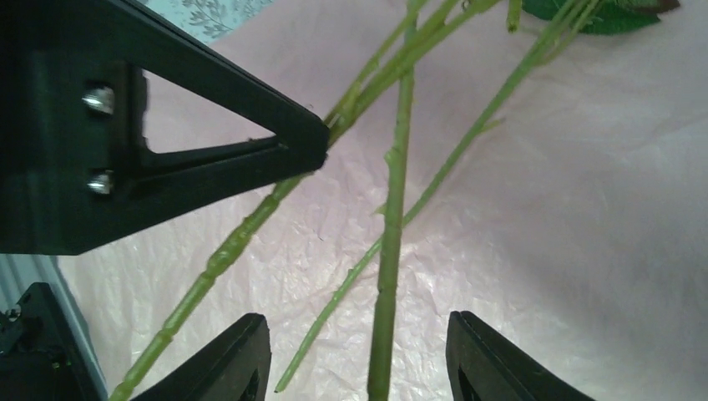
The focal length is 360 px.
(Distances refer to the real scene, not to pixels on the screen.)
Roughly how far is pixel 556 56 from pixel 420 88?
0.272 ft

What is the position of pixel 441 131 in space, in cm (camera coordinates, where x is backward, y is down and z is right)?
(-23.1, -4.6, 5.5)

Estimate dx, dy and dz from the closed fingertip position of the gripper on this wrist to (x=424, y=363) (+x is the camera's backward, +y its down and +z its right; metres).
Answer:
(-0.104, 0.055, 0.037)

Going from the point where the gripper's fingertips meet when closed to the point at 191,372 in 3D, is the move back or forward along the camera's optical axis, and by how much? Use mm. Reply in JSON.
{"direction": "back", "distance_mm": 33}

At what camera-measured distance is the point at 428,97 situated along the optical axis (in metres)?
0.24

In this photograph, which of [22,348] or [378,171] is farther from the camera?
[22,348]

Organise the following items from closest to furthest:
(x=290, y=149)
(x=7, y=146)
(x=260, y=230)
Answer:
(x=7, y=146) → (x=290, y=149) → (x=260, y=230)

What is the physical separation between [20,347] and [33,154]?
1.175 ft

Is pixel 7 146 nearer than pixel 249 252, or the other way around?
pixel 7 146

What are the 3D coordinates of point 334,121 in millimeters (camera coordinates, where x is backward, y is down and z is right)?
(-131, -30, -8)

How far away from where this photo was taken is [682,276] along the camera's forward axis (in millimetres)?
166

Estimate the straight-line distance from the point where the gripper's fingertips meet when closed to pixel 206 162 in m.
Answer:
0.07

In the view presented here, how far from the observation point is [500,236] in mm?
200

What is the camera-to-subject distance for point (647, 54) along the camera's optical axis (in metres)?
0.19

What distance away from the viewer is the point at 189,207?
4.22 inches

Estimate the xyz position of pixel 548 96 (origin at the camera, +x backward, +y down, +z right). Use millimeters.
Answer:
(-209, -63, 113)

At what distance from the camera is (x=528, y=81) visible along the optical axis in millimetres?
216

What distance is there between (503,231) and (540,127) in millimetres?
65

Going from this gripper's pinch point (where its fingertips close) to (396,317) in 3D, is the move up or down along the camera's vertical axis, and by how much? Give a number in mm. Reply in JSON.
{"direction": "down", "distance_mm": 33}

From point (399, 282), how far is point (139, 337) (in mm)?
220

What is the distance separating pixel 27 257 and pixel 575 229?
0.48 metres

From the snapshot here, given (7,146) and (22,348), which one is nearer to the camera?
(7,146)

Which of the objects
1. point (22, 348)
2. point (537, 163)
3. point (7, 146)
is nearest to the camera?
point (7, 146)

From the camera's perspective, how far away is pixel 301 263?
243 millimetres

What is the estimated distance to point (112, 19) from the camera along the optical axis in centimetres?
7.9

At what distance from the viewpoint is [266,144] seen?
0.12 meters

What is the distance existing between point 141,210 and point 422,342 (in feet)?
0.53
